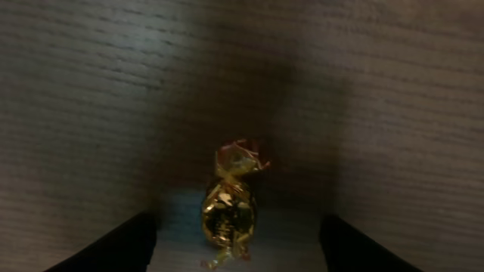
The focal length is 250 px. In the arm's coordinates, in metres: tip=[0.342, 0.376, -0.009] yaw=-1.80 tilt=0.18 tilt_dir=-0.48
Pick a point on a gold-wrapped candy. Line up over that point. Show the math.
Gold-wrapped candy: at (228, 208)
Spot straight below the gripper: (241, 214)
Error right in the image: about -0.005 m
Error up in the image: about 0.009 m
Image right, in the arm's axes = (cos(yaw), sin(yaw)) = (cos(-1.80), sin(-1.80)) = (-0.227, -0.974)
Image up, in the arm's axes = (-sin(yaw), cos(yaw)) = (0.974, -0.227)
Move = error right * image right + error up * image up = -0.005 * (-0.227, -0.974) + 0.009 * (0.974, -0.227) = (0.010, 0.003) m
Goal = tip + move = (0.342, 0.376) + (0.010, 0.003) = (0.352, 0.379) m
Length of the move = sqrt(0.010^2 + 0.003^2) = 0.010 m
Already lined up (within 0.02 m)? 0.010 < 0.02, so yes
